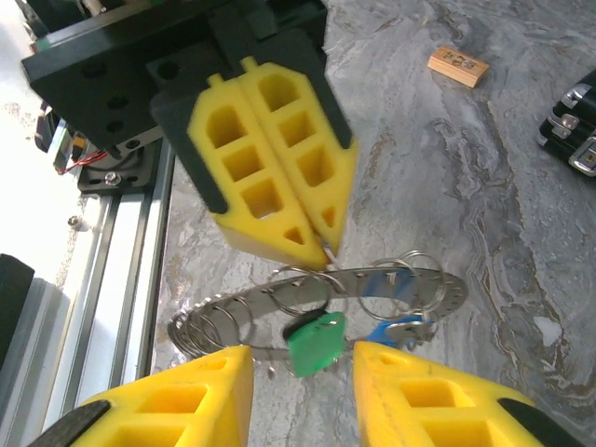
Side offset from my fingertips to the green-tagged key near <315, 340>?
0.2 in to the right.

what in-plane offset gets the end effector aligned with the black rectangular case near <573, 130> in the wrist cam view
9.4 in to the right / 0.5 in up.

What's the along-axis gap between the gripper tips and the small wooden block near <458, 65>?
14.7 in.

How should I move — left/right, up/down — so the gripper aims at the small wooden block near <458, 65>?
7.1 in to the right / 2.4 in up.

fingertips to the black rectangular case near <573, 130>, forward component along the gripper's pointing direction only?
9.8 in.

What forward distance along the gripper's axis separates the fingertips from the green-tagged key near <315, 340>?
1.0 in.

